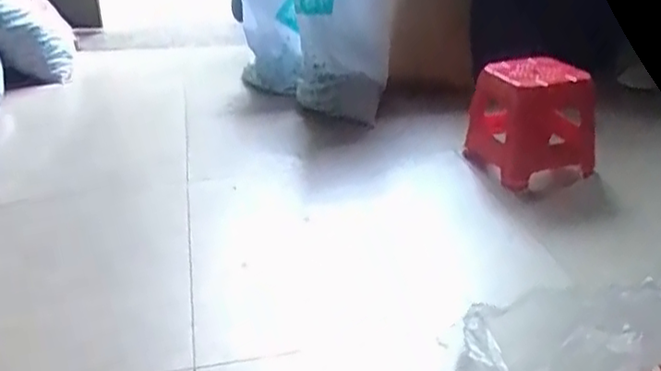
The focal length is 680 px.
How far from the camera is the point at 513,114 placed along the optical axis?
5.641 ft

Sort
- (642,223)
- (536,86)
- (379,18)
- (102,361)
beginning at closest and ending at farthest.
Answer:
(102,361) < (536,86) < (642,223) < (379,18)

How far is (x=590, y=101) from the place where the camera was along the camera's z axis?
1726 mm

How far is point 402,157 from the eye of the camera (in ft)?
6.252

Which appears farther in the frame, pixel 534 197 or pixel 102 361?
pixel 534 197

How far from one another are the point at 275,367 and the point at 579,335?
87.0 centimetres

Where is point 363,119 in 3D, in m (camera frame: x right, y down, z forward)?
(0.104, -0.210, 2.155)

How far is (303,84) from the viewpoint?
88.31 inches

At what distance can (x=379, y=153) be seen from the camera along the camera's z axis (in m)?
1.912

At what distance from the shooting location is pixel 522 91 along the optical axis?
165.3cm

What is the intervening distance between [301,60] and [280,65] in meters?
0.087

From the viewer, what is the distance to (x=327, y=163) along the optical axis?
184.7cm

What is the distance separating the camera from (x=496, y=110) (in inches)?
71.03

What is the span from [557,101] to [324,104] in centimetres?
69.7

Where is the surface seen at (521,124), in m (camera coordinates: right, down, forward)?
(0.484, -0.156, 1.719)

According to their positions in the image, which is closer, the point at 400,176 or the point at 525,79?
the point at 525,79

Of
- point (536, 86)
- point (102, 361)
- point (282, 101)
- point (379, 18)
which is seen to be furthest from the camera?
point (282, 101)

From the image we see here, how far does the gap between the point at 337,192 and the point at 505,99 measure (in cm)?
49.9

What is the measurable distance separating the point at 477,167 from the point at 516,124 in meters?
0.199

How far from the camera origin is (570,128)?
1.761 m

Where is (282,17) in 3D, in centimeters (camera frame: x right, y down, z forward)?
(-15.5, -54.8, 220.0)

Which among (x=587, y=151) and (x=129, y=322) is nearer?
(x=129, y=322)

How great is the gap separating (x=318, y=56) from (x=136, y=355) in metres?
1.118
